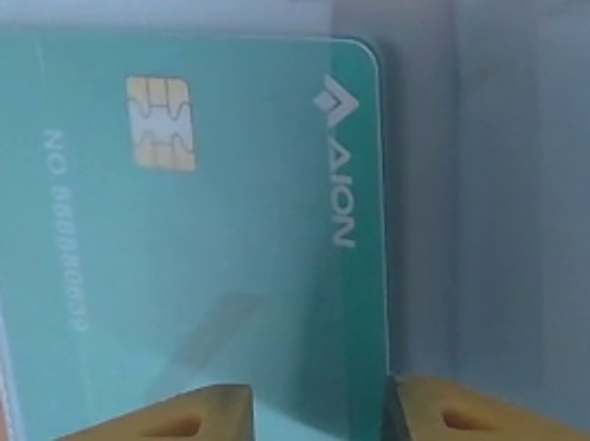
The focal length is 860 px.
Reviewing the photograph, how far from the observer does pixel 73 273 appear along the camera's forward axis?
0.112 m

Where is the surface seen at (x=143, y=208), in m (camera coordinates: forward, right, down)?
(0.104, -0.018, -0.002)

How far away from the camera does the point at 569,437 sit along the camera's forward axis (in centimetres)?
7.9

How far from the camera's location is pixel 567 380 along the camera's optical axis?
0.097 meters

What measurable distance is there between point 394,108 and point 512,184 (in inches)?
0.58

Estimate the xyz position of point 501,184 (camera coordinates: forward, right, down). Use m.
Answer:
(0.091, 0.022, -0.004)

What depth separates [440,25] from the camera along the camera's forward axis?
0.086 metres

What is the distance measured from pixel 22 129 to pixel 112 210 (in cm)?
1.5

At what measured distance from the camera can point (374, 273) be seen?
9.5 centimetres

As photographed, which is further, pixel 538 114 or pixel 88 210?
pixel 88 210

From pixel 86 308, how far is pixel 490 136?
2.24 inches

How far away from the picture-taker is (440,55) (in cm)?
8.7

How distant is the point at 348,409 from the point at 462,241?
0.080 ft

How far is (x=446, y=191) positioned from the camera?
93 mm

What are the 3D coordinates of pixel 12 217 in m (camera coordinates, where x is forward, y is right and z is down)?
(0.113, -0.036, -0.001)

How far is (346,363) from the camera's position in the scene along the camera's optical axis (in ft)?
0.331

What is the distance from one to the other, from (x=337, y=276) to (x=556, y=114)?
0.097 ft

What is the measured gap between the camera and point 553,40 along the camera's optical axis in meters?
0.083

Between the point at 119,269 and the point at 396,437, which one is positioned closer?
the point at 396,437
